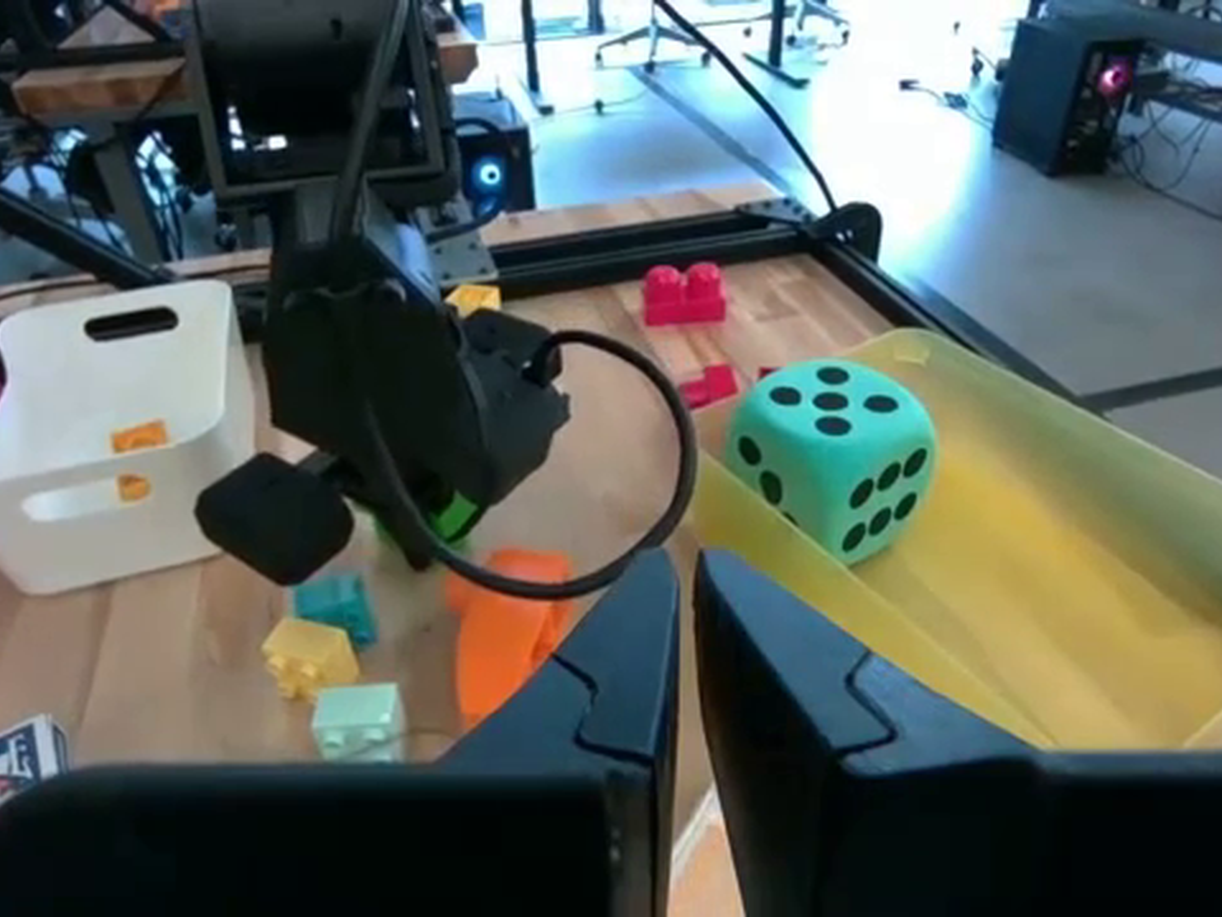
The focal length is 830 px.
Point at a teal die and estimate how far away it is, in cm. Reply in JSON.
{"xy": [831, 441], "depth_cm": 38.6}
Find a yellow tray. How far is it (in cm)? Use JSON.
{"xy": [1095, 594], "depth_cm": 41.5}
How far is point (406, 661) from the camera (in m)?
0.395
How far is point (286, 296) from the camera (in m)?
0.240
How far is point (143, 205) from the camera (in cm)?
149.6
